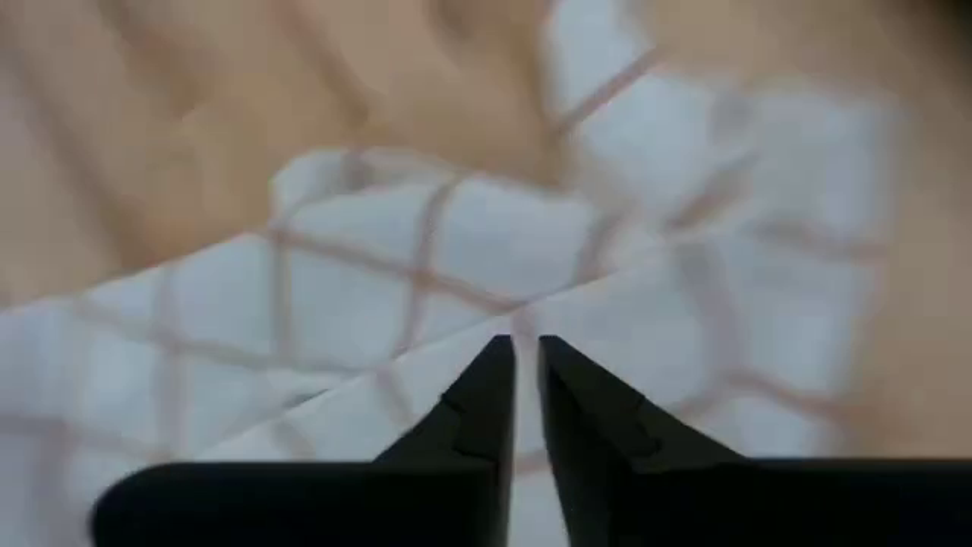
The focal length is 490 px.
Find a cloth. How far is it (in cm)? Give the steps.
Position in the image: (275, 350)
Opposite edges: (143, 272), (875, 272)
Size in pixels = 875 − 143 = 732 px
Actual size ≈ 30.6 cm
Depth = focal length × actual size / size in pixels = 490 × 30.6 / 732 = 20.5 cm
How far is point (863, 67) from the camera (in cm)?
18.4
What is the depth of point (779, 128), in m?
0.19
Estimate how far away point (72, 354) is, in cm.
24.2
